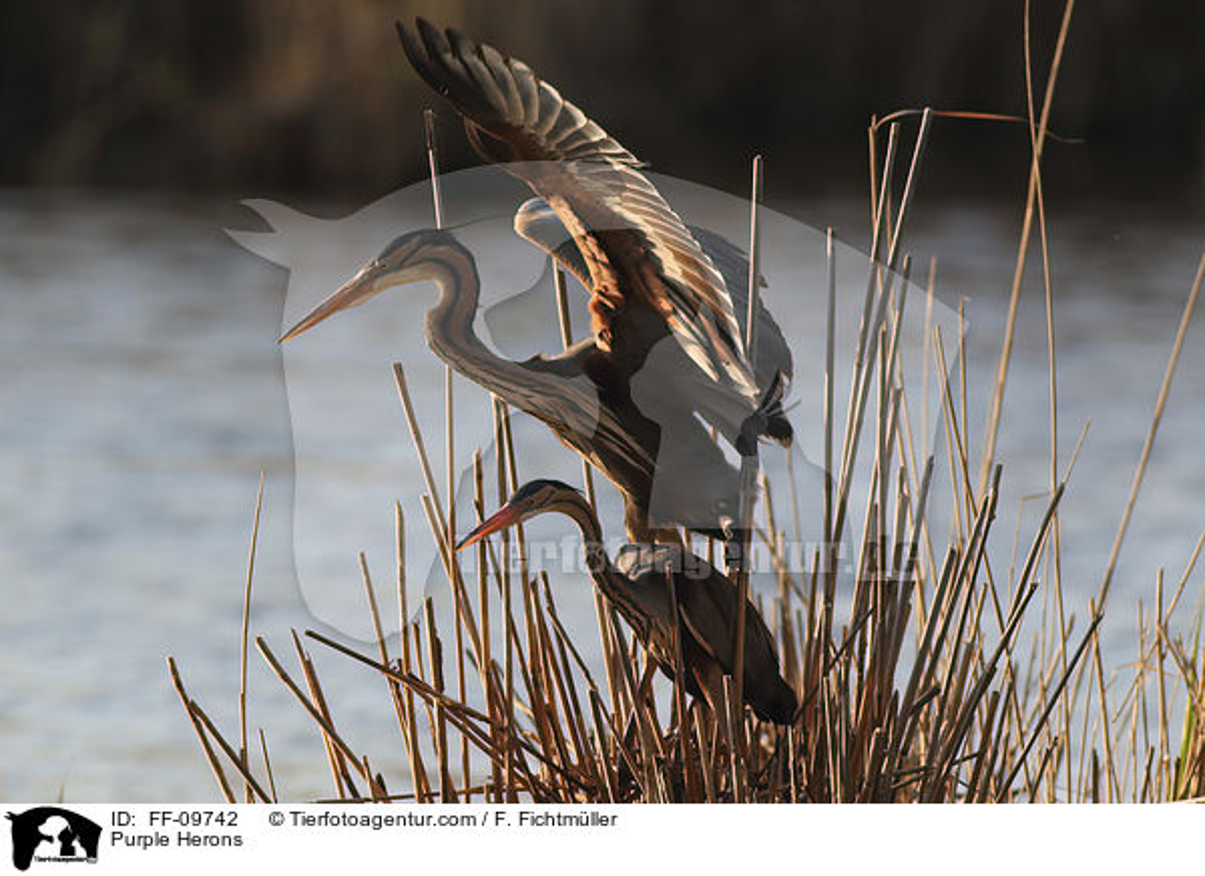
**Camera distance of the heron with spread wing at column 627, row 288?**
Close to 2.538 metres.

